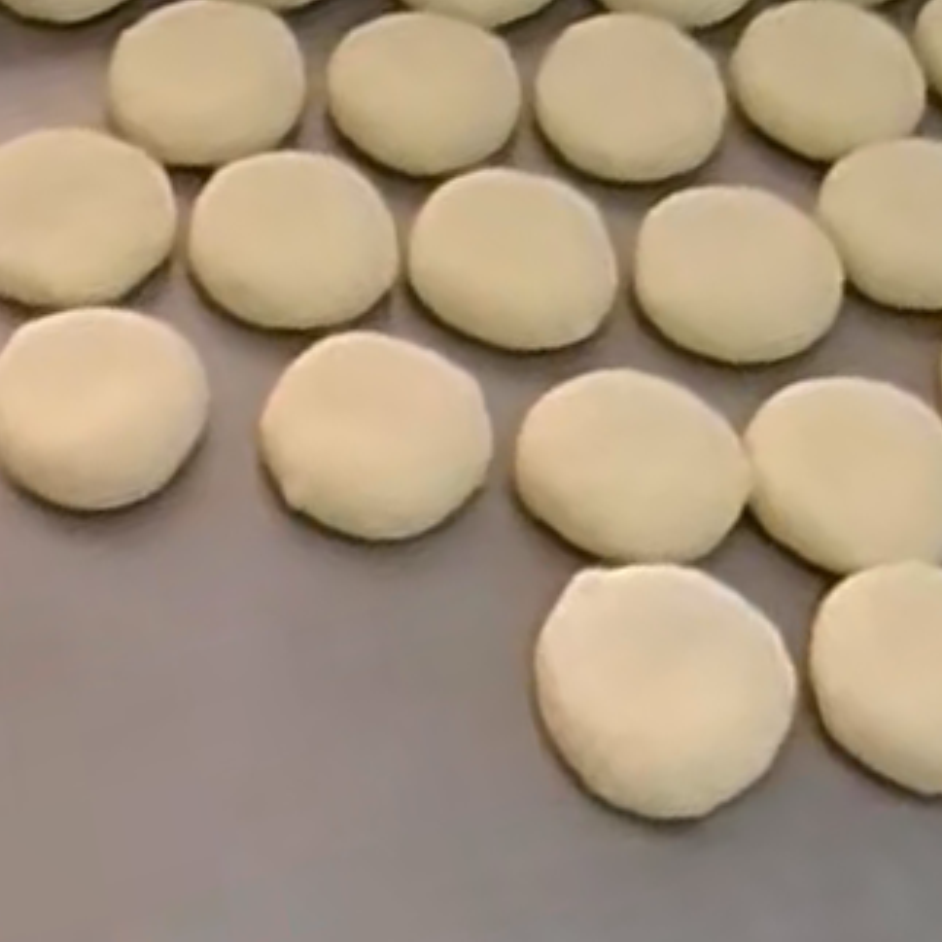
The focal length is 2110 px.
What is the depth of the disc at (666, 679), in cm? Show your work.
Edges: (533, 695), (800, 695)
Real size ≈ 7.7 cm
Size in the image = 800 − 533 = 267 px
Distance from the camera = focal length × real size ÷ size in the image = 2110 × 7.7 ÷ 267 = 60.9 cm
